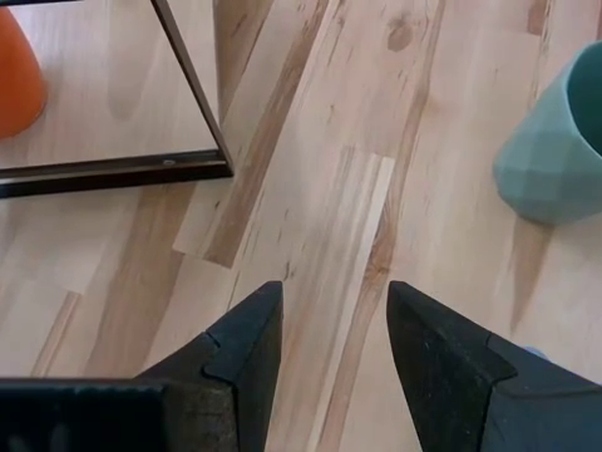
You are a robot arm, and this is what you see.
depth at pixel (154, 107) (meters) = 0.262
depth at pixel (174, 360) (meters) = 0.064
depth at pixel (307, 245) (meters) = 0.284
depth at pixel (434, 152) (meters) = 0.304
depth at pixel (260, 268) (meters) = 0.279
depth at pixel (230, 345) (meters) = 0.069
